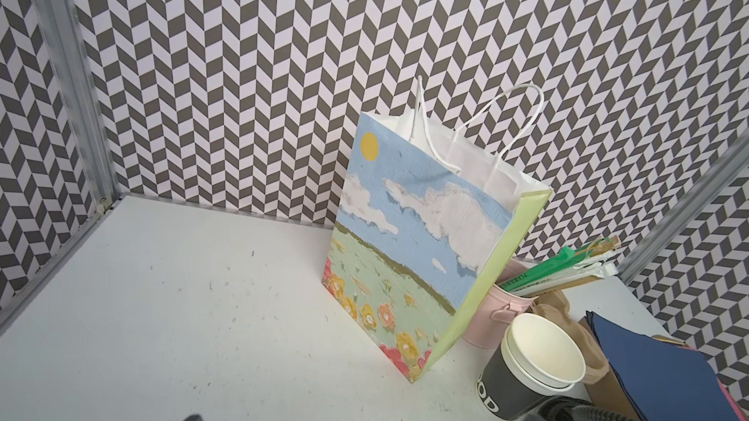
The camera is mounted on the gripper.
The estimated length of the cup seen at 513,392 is 12 cm.
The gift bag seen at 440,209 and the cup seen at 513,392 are 24 cm apart.
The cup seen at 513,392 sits 40 cm from the camera.
